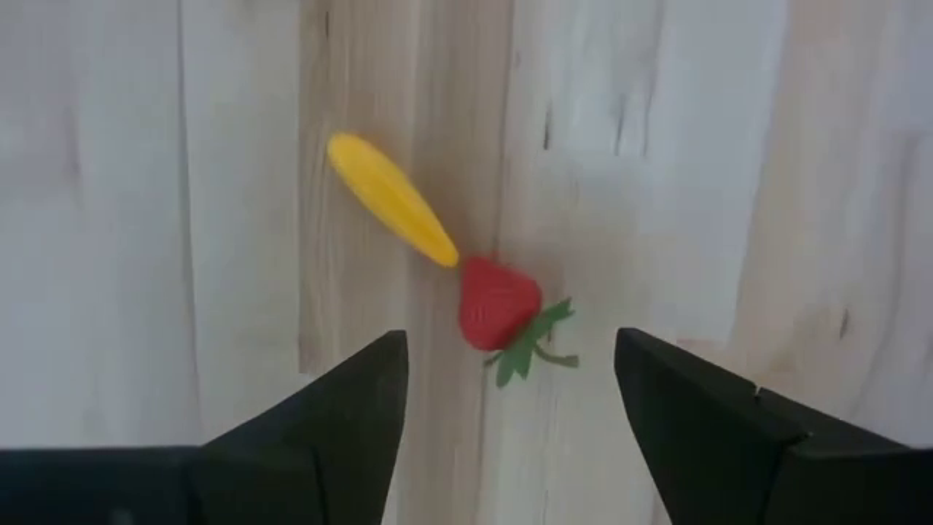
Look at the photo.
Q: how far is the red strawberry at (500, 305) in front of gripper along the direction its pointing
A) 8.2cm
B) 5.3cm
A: B
